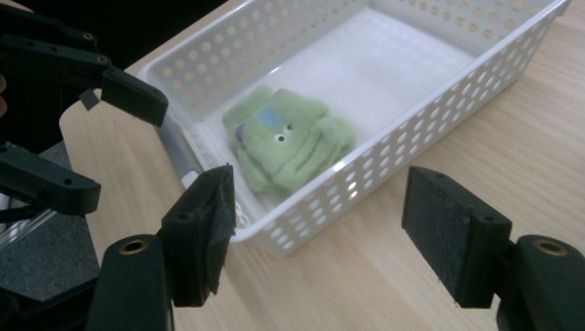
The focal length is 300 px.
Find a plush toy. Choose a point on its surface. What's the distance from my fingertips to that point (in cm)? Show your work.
Where the fingertips would meet: pixel (315, 183), depth ≈ 11.2 cm
Plush toy: pixel (291, 139), depth ≈ 24.0 cm
Forward = object depth - fingertip depth = 24.0 - 11.2 = 12.8 cm
Right of the fingertips ≈ -0.9 cm
Down from the fingertips ≈ -2.7 cm
Total distance = sqrt(forward^2 + right^2 + down^2) = sqrt(12.8^2 + (-0.9)^2 + (-2.7)^2) = 13.1 cm
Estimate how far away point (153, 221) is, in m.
0.288
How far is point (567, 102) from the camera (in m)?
0.238
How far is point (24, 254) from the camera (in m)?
1.120
